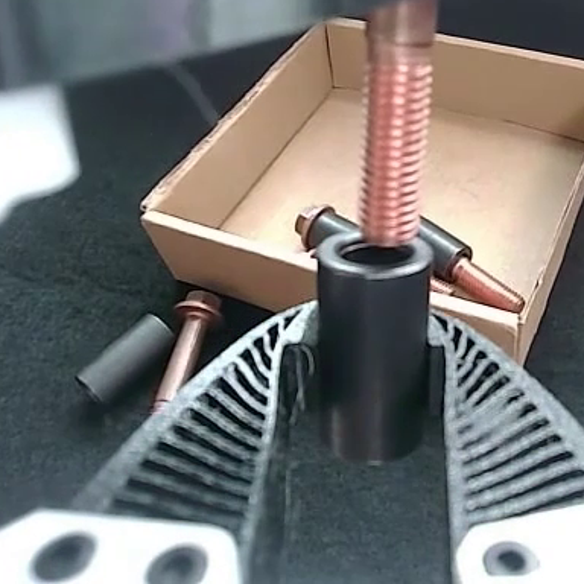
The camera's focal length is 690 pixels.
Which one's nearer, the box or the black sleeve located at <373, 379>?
the black sleeve
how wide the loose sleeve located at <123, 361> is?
1.7 cm
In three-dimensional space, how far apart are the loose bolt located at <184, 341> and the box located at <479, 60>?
19.0 cm
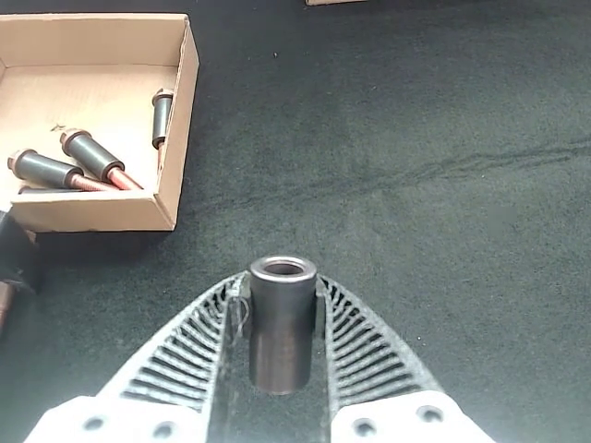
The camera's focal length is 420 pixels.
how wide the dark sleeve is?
1.8 cm
